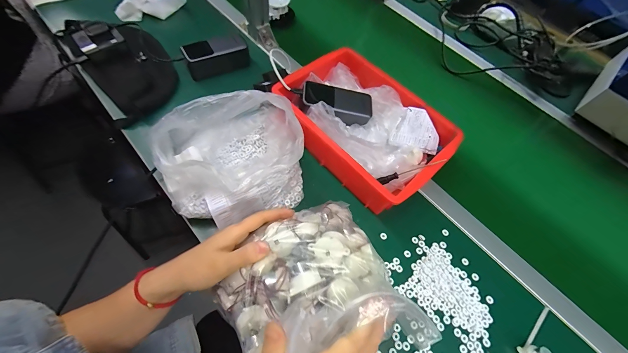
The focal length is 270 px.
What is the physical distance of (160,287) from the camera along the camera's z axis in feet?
0.976

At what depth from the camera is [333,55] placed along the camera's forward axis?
52.1 centimetres

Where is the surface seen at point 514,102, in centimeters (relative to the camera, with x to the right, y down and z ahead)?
(58.8, -21.6, 77.9)

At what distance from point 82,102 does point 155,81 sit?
828mm

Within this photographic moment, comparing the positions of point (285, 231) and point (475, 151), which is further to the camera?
point (475, 151)

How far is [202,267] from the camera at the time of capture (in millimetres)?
291

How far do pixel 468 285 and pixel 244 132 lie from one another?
440 millimetres

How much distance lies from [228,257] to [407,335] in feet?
0.914

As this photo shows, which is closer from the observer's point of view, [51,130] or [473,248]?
[473,248]

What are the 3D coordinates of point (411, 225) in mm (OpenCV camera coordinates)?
(169, 85, 460)

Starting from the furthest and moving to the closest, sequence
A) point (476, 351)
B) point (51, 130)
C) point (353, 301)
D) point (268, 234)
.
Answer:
point (51, 130) > point (476, 351) > point (268, 234) > point (353, 301)

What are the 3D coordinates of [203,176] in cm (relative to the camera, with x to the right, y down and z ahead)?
(-15.2, 0.0, 36.5)

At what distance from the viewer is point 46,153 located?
113.1 centimetres

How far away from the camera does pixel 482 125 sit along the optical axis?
0.879 meters

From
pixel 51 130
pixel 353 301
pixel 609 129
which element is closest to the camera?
pixel 353 301

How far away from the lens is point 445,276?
0.417 meters

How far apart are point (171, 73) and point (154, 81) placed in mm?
40

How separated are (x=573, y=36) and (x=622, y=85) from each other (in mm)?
385

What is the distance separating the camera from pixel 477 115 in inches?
34.50

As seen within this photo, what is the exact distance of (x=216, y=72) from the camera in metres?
0.569

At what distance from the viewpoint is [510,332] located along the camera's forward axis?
392 mm

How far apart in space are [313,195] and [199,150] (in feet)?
0.654

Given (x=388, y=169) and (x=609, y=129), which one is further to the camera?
(x=609, y=129)
